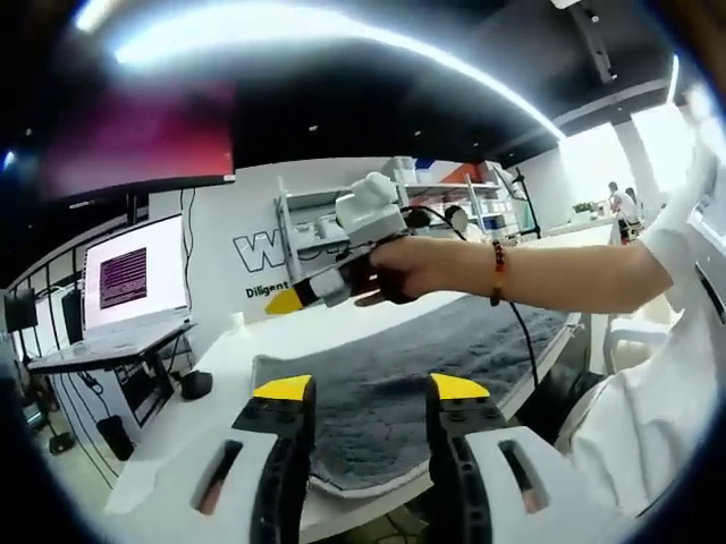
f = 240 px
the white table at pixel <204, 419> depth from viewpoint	21 cm.
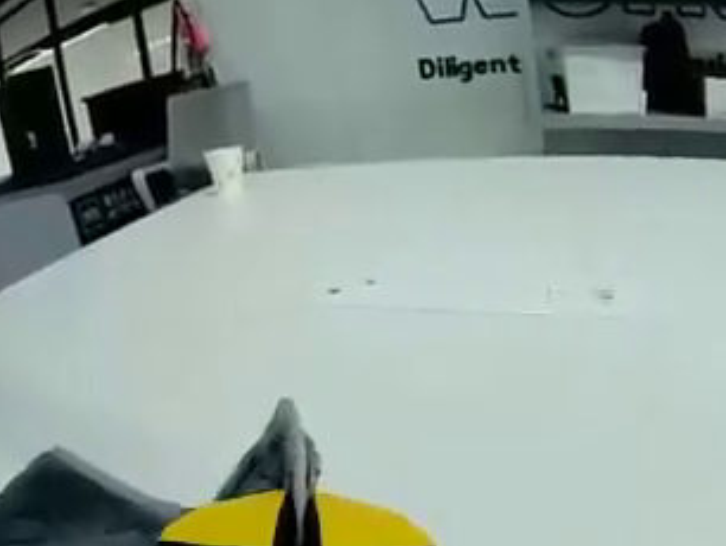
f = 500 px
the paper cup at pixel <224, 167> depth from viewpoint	85 cm.
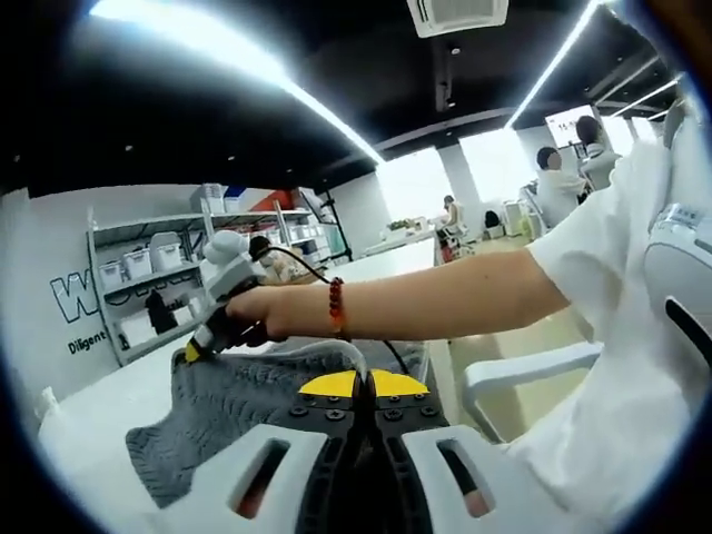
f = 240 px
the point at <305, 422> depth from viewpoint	7 cm.
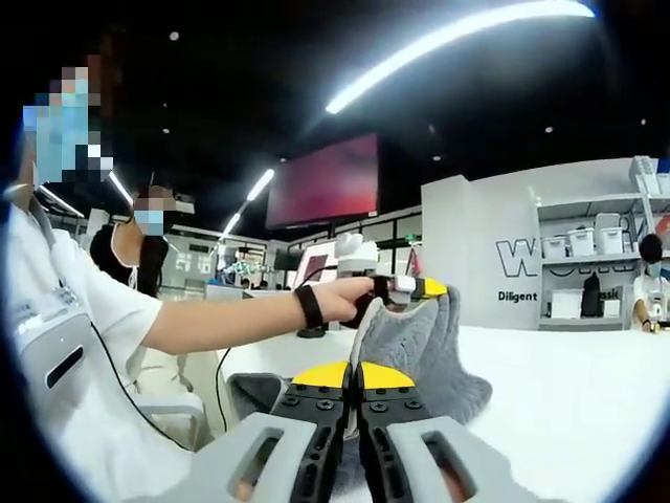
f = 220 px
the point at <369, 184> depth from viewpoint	74 cm.
